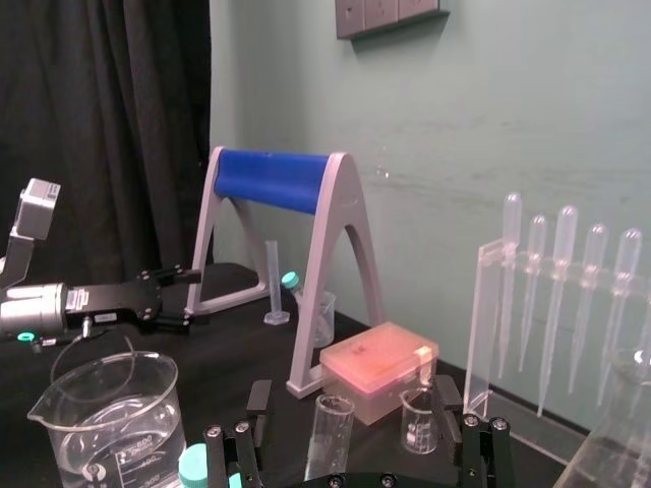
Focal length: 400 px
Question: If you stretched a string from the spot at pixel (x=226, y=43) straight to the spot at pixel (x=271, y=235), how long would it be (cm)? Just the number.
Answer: 63.9

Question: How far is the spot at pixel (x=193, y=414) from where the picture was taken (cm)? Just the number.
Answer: 44.3

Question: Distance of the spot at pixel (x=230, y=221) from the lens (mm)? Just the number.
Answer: 1470

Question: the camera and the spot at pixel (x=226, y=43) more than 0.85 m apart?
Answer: Yes.

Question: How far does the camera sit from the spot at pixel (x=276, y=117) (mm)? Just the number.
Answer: 1164

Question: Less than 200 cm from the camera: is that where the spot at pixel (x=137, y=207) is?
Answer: Yes.

